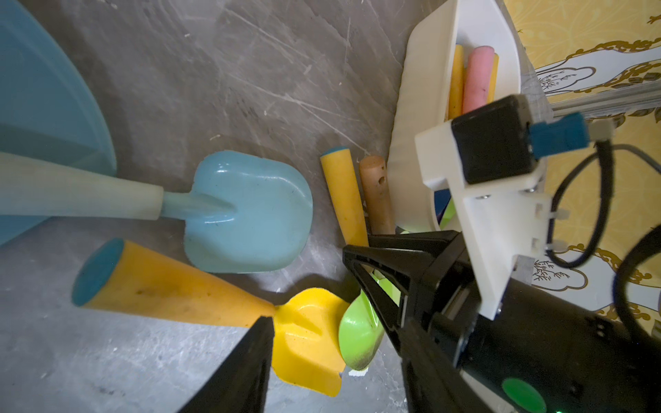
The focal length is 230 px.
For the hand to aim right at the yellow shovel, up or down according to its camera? Up in the wrist-cam view.
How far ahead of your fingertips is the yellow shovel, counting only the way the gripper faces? Approximately 0.4 inches.
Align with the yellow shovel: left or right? It's left for the yellow shovel.
